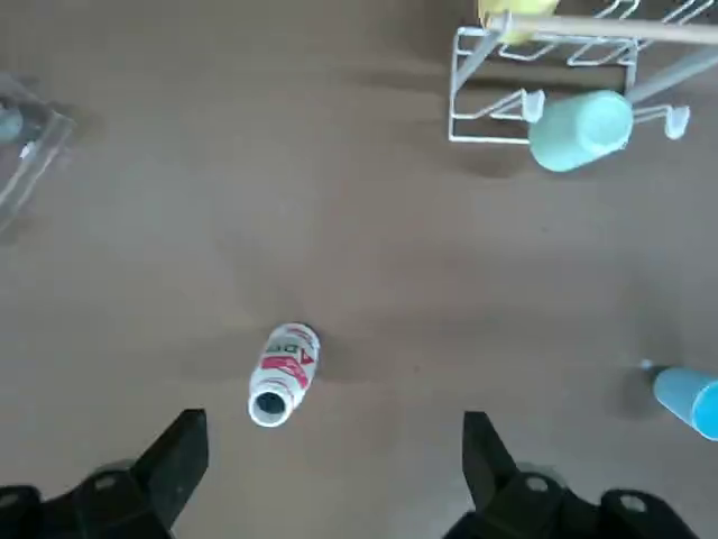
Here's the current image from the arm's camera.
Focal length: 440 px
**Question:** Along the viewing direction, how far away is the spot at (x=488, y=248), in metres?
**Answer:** 0.569m

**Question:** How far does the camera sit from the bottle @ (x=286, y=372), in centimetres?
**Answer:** 42.0cm

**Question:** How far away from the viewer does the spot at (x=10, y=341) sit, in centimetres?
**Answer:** 56.4cm

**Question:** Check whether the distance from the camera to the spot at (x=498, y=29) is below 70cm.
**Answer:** yes

